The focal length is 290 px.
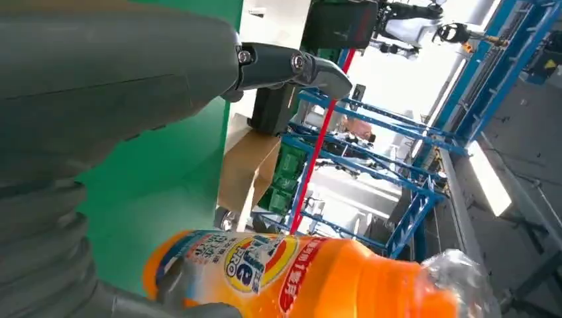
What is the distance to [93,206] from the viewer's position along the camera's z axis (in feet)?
1.45

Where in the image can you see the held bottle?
[311,279]
